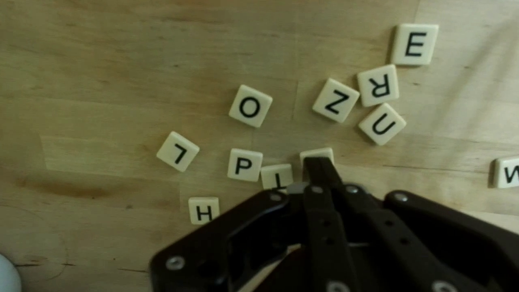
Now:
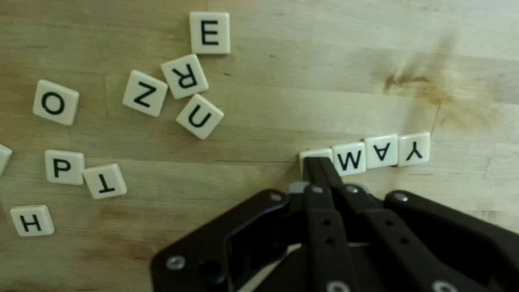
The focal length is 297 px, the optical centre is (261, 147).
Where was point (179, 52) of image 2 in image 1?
[374, 61]
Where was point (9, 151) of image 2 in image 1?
[198, 148]
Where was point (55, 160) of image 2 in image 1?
[239, 159]
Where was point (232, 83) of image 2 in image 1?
[420, 93]
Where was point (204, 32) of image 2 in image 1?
[410, 44]
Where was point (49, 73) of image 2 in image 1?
[247, 78]
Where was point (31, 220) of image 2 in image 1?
[206, 210]
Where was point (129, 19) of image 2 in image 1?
[335, 29]
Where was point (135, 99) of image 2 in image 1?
[326, 106]
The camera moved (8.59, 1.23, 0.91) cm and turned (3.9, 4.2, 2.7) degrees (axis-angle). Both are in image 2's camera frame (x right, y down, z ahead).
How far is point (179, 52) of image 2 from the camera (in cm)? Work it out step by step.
Same point in image 1: (374, 61)
Lens distortion: small
Corrected for the turn = (374, 61) rotated by (-3.9, -4.2, -2.7) degrees = (345, 80)
Disparity in x = 345 − 179 = 166 px
Pixels from centre = 345 − 261 = 84 px
Depth = (focal length × move right − pixels from centre × move ahead) / disparity = (297 × 8.59 − 84 × 0.91) / 166 = (2551.23 − 76.44) / 166 = 2474.79 / 166 = 14.9 cm
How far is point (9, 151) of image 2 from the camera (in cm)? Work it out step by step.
Same point in image 1: (198, 148)
Lens distortion: small
Corrected for the turn = (198, 148) rotated by (-3.9, -4.2, -2.7) degrees = (175, 172)
Disparity in x = 175 − 9 = 166 px
Pixels from centre = 175 − 261 = -86 px
Depth = (focal length × move right − pixels from centre × move ahead) / disparity = (297 × 8.59 − (-86) × 0.91) / 166 = (2551.23 − (-78.26)) / 166 = 2629.49 / 166 = 15.8 cm
